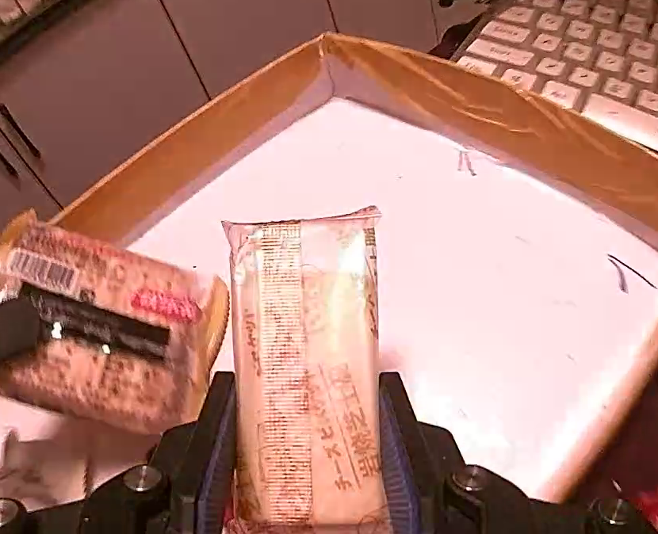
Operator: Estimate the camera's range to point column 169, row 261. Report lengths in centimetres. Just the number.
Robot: 23.5
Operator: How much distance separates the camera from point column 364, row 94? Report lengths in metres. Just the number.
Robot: 0.269
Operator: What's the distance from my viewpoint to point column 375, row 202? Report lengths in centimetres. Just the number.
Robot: 22.7
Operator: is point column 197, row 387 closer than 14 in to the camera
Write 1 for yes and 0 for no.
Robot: 1
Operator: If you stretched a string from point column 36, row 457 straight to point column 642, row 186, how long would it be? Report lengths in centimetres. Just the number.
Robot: 28.3
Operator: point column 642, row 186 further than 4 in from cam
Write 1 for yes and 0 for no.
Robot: 1
